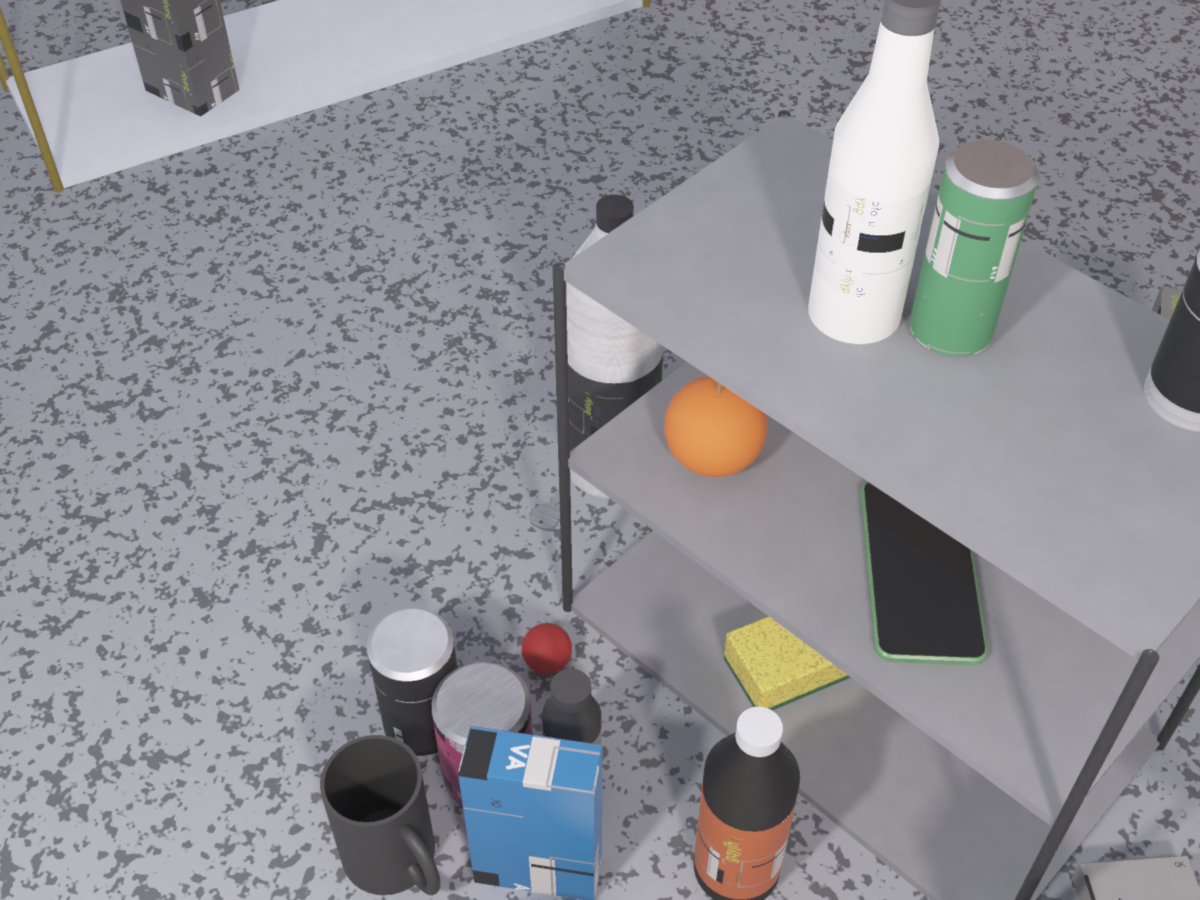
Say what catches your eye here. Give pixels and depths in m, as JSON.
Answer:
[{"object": "bottle", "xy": [746, 810], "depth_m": 0.972}, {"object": "key", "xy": [546, 515], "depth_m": 1.326}]

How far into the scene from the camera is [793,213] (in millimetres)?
1001

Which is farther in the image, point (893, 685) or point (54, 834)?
point (54, 834)

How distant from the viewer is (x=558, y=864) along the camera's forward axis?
1.047 m

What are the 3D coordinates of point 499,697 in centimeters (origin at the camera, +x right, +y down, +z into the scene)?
(-7.5, 18.5, 107.6)

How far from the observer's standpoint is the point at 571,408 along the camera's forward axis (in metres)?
1.280

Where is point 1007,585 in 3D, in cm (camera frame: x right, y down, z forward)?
(29.2, 9.7, 103.0)

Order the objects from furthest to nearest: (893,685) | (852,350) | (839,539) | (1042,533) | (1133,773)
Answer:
1. (1133,773)
2. (839,539)
3. (893,685)
4. (852,350)
5. (1042,533)

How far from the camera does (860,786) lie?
113.9 cm

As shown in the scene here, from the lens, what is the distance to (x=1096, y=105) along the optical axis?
175.2cm

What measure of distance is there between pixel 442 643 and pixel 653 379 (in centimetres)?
30.8

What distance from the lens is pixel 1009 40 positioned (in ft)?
6.048

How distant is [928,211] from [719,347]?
204 millimetres

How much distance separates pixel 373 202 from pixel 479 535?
1.631ft

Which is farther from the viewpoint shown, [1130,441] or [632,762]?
[632,762]

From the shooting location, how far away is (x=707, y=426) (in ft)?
3.432

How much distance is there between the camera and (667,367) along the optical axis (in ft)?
4.779

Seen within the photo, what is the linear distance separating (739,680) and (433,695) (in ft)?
0.878
